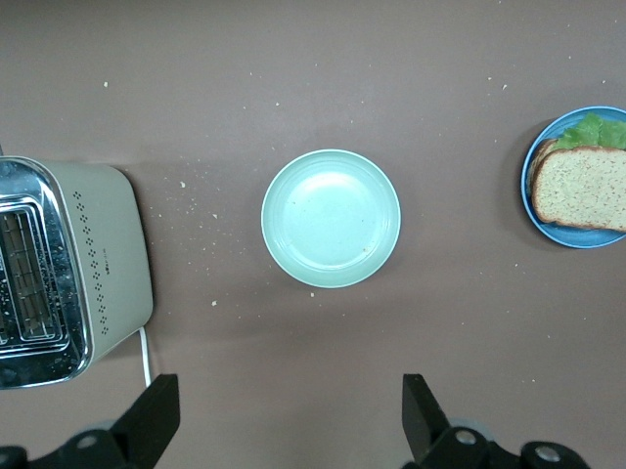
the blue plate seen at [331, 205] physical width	20 cm.
